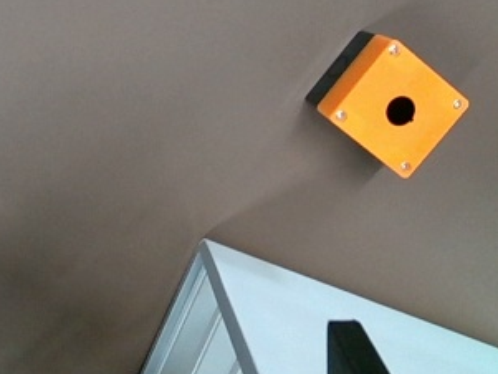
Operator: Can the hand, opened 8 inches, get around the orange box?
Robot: yes
